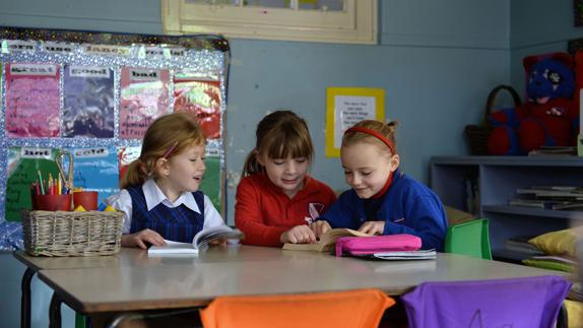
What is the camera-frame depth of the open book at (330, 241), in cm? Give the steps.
Edge pixels: (282, 247), (368, 236)
True size across the view ≈ 25.1 cm
Size in pixels = √((368 − 282)² + (247 − 236)²) = 87 px
Focal length ≈ 800 px
Depth = focal length × true size / size in pixels = 800 × 25.1 / 87 = 230.8 cm
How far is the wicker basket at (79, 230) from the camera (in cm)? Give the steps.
Edge pixels: (23, 233), (121, 233)
True size across the view ≈ 26.8 cm
Size in pixels = 121 − 23 = 98 px
Depth = focal length × true size / size in pixels = 800 × 26.8 / 98 = 218.8 cm
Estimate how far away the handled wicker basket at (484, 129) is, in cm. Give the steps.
Edge pixels: (513, 87), (469, 153)
True size across the view ≈ 41.5 cm
Size in pixels = √((513 − 469)² + (153 − 87)²) = 79 px
Depth = focal length × true size / size in pixels = 800 × 41.5 / 79 = 420.3 cm
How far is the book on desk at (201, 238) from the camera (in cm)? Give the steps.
Edge pixels: (151, 254), (238, 229)
True size across the view ≈ 26.9 cm
Size in pixels = √((238 − 151)² + (254 − 229)²) = 91 px
Depth = focal length × true size / size in pixels = 800 × 26.9 / 91 = 236.5 cm
